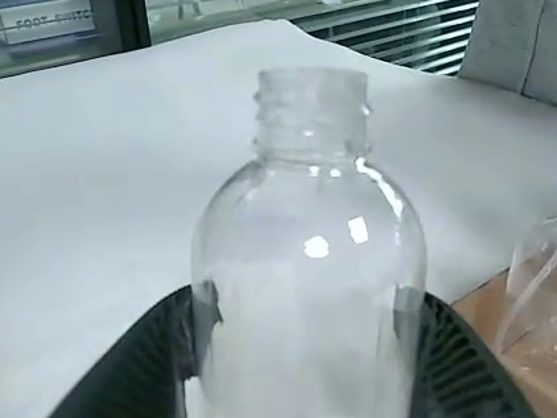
Does the surface at (x=83, y=332) appear closer to the camera than the surface at (x=36, y=111) in this picture? Yes.
The surface at (x=83, y=332) from the surface at (x=172, y=199), distance? Use a full sentence. The distance of the surface at (x=83, y=332) from the surface at (x=172, y=199) is about 12.0 centimetres.
How much further from the camera does the surface at (x=222, y=50) appear to be than the surface at (x=504, y=205)? Use a full sentence. Along the optical axis, the surface at (x=222, y=50) lies beyond the surface at (x=504, y=205) by 25.1 centimetres.
Can you tell if the surface at (x=36, y=190) is more than 88 centimetres away from the camera? No.
In this picture, how far from the camera is the surface at (x=172, y=199)? Use a full sentence. The camera is separated from the surface at (x=172, y=199) by 39.8 centimetres.
